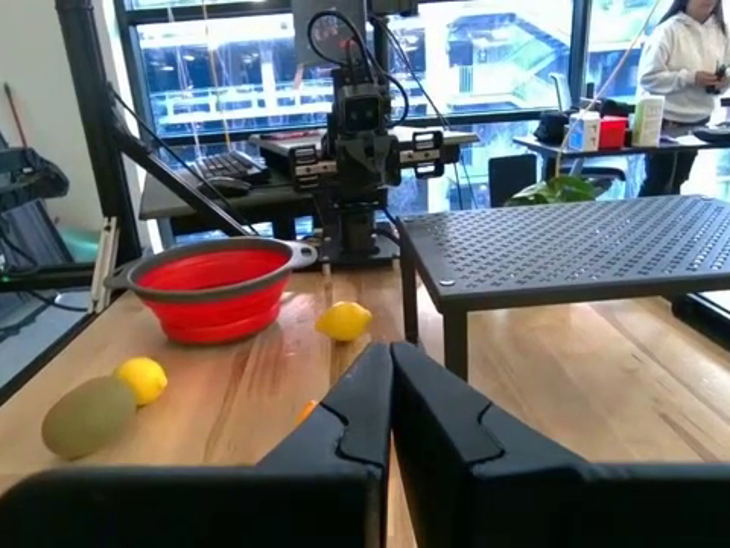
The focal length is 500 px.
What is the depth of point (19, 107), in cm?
307.3
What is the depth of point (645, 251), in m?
0.356
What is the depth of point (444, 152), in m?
0.597
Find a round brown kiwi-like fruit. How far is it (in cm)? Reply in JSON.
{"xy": [87, 419], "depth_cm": 38.3}
